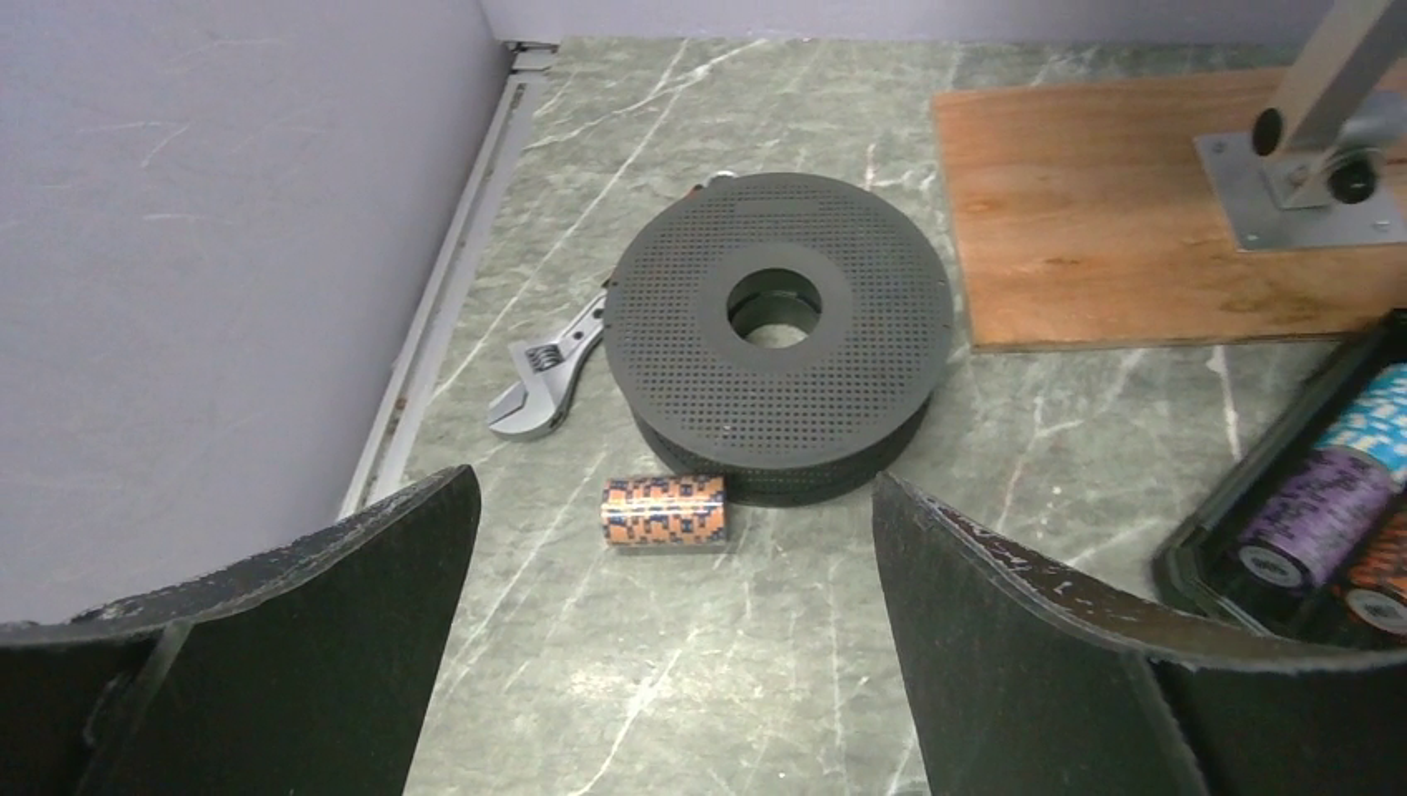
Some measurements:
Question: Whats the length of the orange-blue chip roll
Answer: 6.9cm

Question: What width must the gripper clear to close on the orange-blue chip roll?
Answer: 3.7cm

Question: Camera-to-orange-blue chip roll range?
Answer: 39.4cm

